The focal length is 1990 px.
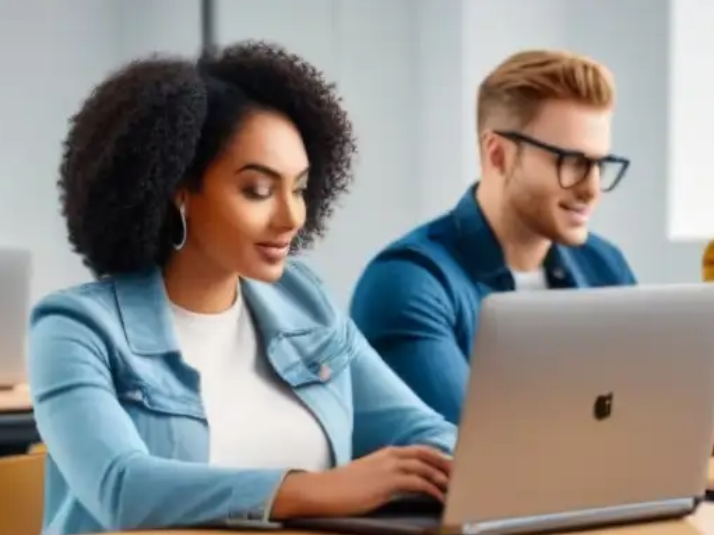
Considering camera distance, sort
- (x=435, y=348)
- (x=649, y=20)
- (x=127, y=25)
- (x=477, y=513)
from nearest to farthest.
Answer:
(x=477, y=513) < (x=435, y=348) < (x=649, y=20) < (x=127, y=25)

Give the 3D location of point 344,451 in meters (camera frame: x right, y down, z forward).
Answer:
(-0.01, 0.20, 2.15)

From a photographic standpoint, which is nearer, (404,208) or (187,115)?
(187,115)

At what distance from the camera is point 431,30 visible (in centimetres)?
549

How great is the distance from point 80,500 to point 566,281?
116 centimetres

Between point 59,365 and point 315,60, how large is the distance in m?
3.73

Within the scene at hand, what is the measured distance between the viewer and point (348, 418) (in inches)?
85.8

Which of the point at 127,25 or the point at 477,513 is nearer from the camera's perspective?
the point at 477,513

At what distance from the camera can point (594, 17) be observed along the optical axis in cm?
516

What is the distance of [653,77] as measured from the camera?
500 cm

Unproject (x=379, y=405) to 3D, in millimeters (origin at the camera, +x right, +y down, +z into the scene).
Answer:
(25, 155, 2228)

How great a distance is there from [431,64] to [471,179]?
1.10 ft

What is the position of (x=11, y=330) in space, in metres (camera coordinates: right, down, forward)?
(-0.59, 0.11, 3.41)

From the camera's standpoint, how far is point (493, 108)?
2863 mm

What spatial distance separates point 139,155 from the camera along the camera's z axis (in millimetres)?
2133

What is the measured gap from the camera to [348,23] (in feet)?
18.3

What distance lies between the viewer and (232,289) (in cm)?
219

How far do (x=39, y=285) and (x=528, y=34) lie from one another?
1.60 metres

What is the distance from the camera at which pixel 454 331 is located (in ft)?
9.16

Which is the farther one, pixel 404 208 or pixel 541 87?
pixel 404 208

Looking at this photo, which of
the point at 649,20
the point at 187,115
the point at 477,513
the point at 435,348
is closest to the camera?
the point at 477,513

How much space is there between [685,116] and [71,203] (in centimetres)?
303

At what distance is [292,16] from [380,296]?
2.94 meters
